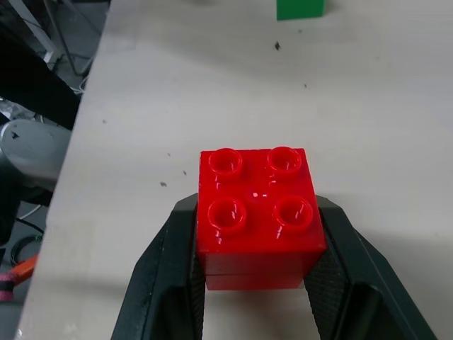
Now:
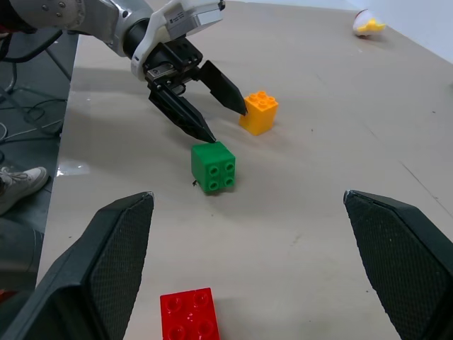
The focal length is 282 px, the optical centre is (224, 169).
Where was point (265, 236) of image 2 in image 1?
[400, 115]
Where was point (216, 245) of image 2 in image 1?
[304, 130]
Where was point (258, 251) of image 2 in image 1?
[385, 139]
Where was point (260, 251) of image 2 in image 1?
[388, 140]
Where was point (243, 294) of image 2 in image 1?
[353, 210]
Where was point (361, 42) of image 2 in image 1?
out of view
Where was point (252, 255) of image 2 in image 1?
[372, 146]
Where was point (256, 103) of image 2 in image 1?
out of view
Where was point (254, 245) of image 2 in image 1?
[377, 130]
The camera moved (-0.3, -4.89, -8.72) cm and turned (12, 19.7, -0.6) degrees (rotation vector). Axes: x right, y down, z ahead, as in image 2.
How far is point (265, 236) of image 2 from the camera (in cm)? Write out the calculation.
Same point in image 1: (400, 115)
Lens distortion: small
Corrected for the turn = (400, 115) rotated by (-12, -19.7, 0.6) degrees = (284, 179)
Parallax in y = 179 − 236 = -57 px
Pixels from centre = 179 − 169 = 10 px
Depth = (focal length × move down − pixels from centre × move ahead) ÷ parallax = (282 × (-4.89) − 10 × (-8.72)) ÷ (-57) = (-1378.98 − (-87.2)) ÷ (-57) = -1291.78 ÷ (-57) = 22.7 cm
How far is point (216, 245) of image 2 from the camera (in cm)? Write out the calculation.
Same point in image 1: (304, 130)
Lens distortion: small
Corrected for the turn = (304, 130) rotated by (-12, -19.7, 0.6) degrees = (205, 191)
Parallax in y = 191 − 245 = -54 px
Pixels from centre = 191 − 169 = 22 px
Depth = (focal length × move down − pixels from centre × move ahead) ÷ parallax = (282 × (-4.89) − 22 × (-8.72)) ÷ (-54) = (-1378.98 − (-191.84)) ÷ (-54) = -1187.14 ÷ (-54) = 22.0 cm
